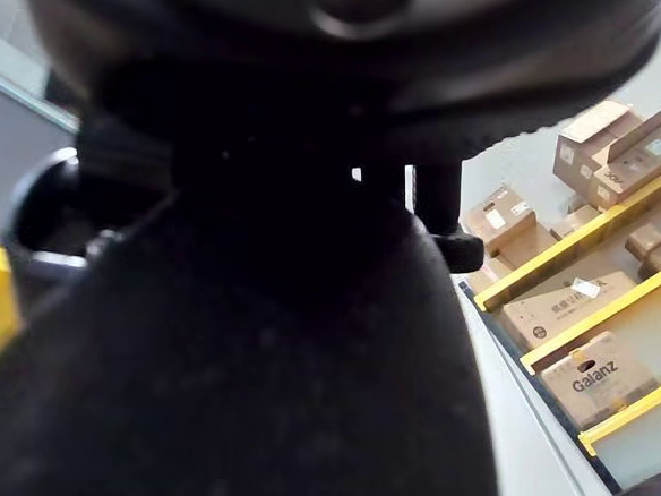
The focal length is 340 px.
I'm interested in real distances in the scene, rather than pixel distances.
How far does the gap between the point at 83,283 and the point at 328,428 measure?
0.126 ft

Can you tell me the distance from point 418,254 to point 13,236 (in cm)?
7.6

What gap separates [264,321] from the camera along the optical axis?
0.048 m

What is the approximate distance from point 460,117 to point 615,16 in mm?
23

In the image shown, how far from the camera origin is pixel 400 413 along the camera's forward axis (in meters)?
0.046

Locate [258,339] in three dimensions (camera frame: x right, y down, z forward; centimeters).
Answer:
(-1.0, 1.3, 4.6)

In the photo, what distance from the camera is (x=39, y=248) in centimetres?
6.6

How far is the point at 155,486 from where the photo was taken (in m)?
0.036

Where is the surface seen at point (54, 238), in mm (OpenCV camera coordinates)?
(-55, -2, 67)

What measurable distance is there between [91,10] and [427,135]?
53mm

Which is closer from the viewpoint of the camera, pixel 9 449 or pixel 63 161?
pixel 9 449

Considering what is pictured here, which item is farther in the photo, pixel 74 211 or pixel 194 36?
pixel 74 211

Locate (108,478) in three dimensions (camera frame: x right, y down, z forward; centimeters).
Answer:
(-2.3, 2.4, 3.5)

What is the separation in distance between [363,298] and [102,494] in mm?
39

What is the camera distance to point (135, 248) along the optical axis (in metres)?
0.051

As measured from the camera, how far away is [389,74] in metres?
0.051

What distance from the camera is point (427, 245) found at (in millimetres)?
69

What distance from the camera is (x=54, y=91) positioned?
65 millimetres

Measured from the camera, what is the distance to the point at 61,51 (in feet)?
0.164

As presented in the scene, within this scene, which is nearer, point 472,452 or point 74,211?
point 472,452
